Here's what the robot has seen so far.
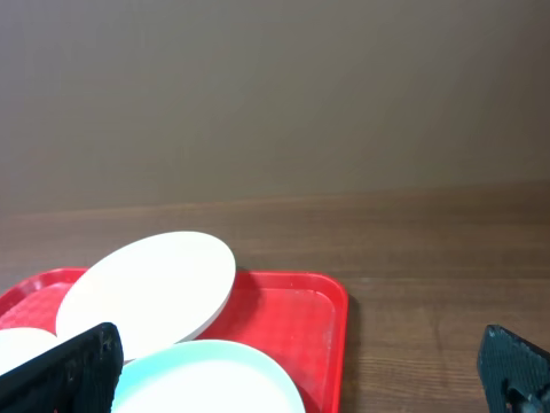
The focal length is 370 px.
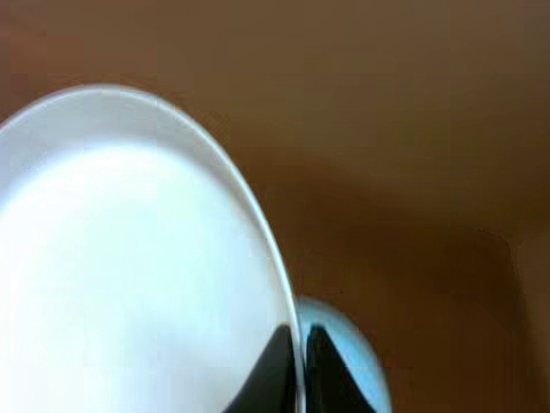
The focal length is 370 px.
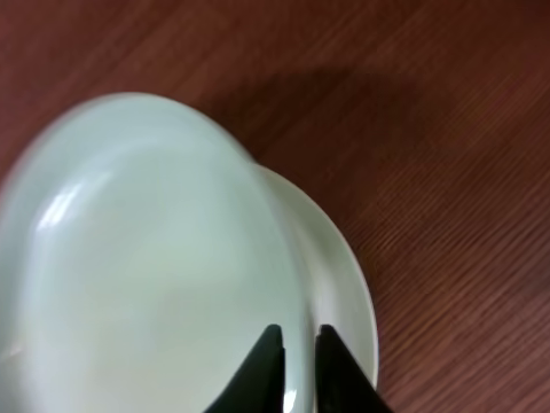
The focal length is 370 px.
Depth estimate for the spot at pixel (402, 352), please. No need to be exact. 18cm
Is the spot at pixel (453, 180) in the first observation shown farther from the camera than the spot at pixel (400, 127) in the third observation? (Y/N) Y
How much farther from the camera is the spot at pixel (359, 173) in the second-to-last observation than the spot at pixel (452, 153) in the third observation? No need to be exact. 32cm
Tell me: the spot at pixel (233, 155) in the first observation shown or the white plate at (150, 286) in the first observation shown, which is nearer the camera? The white plate at (150, 286) in the first observation shown
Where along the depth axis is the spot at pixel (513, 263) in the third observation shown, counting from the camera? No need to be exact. 17cm
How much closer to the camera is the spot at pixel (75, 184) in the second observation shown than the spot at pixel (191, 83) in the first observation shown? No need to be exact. 42cm
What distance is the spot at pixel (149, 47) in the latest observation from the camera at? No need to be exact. 26cm
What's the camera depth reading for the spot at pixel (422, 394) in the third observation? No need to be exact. 18cm
